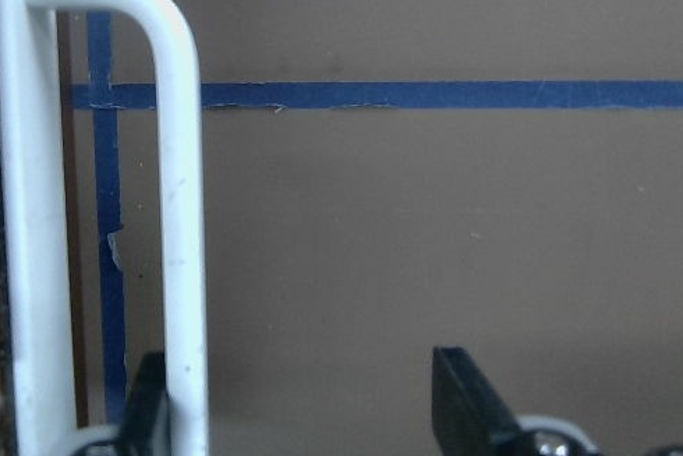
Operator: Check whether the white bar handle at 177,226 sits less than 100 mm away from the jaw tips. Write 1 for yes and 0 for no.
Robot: 1
